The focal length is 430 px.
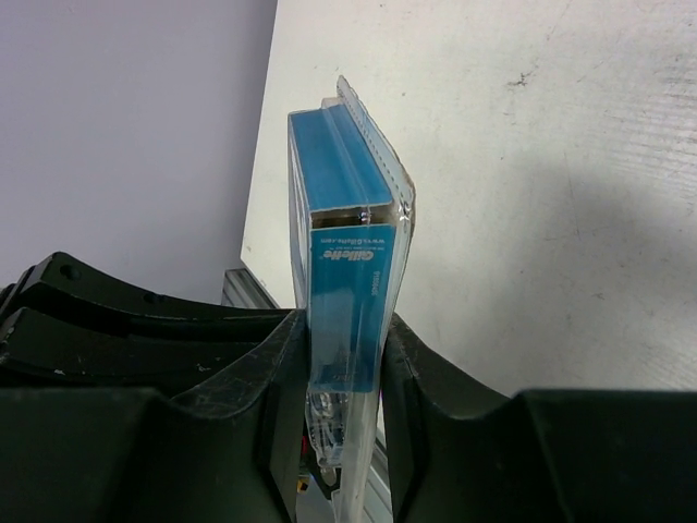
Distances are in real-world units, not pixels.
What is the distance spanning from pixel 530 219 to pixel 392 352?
0.177m

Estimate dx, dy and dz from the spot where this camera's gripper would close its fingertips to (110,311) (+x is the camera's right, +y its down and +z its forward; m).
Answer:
(-0.090, 0.001, 0.018)

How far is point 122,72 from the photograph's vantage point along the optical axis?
1.703 ft

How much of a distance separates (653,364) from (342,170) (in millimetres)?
180

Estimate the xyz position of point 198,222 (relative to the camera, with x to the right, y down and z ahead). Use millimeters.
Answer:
(-221, -56, 642)

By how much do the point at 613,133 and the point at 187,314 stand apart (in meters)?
0.218

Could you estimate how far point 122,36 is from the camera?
0.505 m

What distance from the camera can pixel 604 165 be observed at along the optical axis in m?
0.213

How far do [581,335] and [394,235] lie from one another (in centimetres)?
17.1

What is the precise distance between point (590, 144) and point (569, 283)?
7.3 centimetres

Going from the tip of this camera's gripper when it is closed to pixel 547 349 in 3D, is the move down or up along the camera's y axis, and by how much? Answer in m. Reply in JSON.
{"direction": "down", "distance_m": 0.031}

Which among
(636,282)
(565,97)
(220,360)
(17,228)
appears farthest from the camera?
(17,228)

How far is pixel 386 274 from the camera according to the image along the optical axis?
0.110 m

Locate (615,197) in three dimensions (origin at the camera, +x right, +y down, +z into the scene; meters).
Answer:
(0.132, -0.031, 0.208)

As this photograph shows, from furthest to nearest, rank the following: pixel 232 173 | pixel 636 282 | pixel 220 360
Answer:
pixel 232 173 → pixel 636 282 → pixel 220 360

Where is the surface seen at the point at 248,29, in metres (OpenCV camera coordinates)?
(-0.131, -0.309, 0.572)

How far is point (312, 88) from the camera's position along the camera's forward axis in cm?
46.5

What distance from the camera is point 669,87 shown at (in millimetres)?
189

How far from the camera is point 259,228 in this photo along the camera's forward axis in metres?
0.592

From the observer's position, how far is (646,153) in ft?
0.647

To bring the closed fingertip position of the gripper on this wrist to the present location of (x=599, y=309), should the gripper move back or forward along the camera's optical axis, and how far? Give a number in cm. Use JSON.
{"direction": "forward", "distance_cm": 6.6}

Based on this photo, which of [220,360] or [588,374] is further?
[588,374]

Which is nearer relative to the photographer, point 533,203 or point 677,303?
point 677,303

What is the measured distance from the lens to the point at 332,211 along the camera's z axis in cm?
10.2

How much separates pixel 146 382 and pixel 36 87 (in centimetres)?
49.4

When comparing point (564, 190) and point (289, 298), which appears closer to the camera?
point (564, 190)

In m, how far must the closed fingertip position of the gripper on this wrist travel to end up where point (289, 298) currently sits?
0.373
